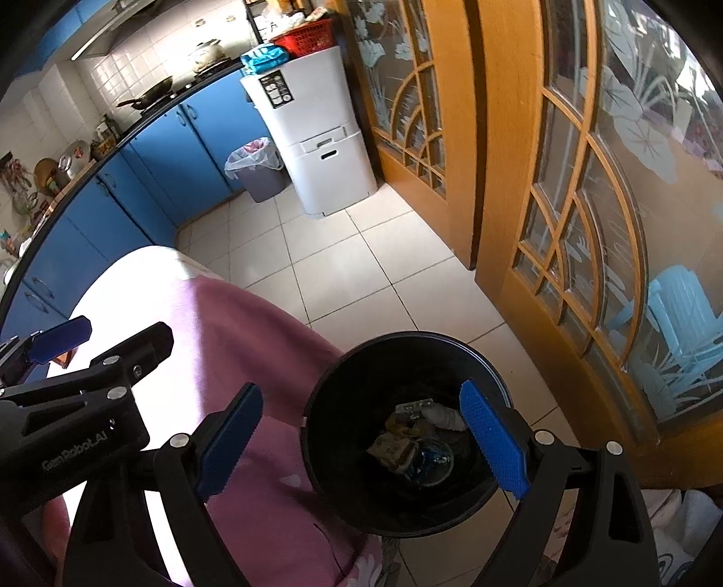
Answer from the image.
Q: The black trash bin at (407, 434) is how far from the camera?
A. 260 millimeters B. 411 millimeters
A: B
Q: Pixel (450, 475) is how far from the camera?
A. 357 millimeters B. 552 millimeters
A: A
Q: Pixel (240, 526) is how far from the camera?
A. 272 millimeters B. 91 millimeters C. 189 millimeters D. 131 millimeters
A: D
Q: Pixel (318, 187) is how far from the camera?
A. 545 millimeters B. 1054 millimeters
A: B
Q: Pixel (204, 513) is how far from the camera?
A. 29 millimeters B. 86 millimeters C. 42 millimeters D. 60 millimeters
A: C
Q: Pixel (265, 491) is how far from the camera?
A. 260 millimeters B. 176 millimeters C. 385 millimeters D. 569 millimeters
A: B
